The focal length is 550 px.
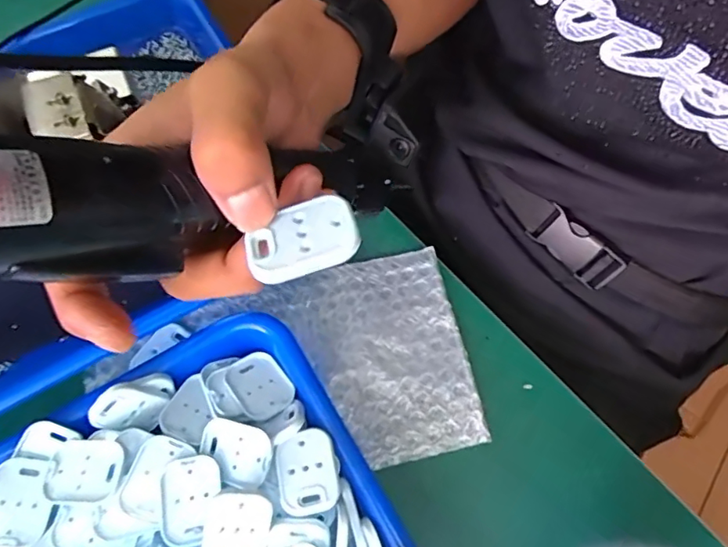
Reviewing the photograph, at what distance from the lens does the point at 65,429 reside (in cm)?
28.2

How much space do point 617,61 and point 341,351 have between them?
0.205m

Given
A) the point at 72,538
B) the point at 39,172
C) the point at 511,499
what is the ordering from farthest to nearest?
the point at 511,499, the point at 72,538, the point at 39,172

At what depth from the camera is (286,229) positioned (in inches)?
7.67

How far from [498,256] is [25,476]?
311mm

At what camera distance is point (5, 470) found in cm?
27.0

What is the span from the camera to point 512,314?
1.259 feet

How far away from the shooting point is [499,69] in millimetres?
348

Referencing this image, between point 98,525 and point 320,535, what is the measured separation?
10.8 cm

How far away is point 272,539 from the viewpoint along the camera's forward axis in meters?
0.261

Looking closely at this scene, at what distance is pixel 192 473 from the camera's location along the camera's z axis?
0.274 meters

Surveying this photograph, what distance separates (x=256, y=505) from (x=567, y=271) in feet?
0.752

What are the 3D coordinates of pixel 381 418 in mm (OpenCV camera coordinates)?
(10, 83, 313)

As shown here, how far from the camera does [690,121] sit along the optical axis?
0.714 feet

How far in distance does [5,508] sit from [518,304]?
1.053ft

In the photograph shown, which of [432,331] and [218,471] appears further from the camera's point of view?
[432,331]

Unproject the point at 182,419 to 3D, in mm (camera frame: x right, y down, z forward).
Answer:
(-98, 78, 293)

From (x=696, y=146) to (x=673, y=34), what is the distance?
0.077 meters

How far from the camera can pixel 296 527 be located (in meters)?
0.263

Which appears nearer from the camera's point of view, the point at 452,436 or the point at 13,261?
the point at 13,261

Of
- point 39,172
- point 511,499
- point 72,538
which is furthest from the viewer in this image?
point 511,499

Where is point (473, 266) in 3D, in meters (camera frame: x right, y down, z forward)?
(0.078, -0.005, 0.390)
